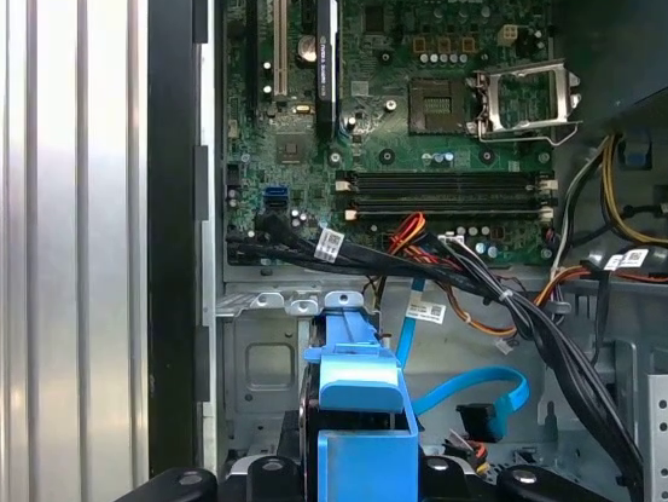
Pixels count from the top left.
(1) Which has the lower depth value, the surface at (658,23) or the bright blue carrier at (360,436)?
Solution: the bright blue carrier at (360,436)
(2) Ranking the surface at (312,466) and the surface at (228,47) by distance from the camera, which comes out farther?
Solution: the surface at (228,47)
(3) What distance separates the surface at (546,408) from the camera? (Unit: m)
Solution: 0.320 m
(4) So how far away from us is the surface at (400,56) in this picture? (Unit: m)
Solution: 0.363 m
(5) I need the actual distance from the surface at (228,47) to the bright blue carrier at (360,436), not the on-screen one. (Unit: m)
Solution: 0.328 m
